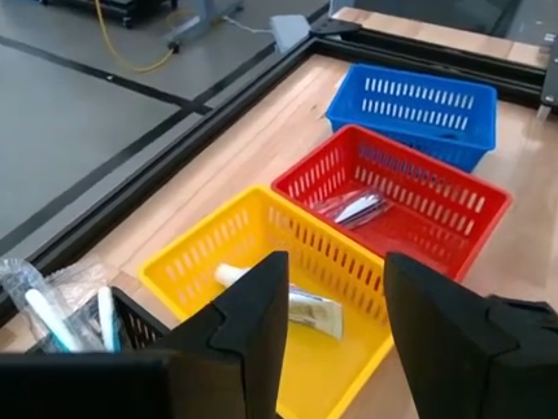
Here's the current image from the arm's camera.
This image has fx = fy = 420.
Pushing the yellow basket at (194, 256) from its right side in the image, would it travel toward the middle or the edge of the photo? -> The edge
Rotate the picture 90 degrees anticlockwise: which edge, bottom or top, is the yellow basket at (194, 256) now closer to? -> Bottom
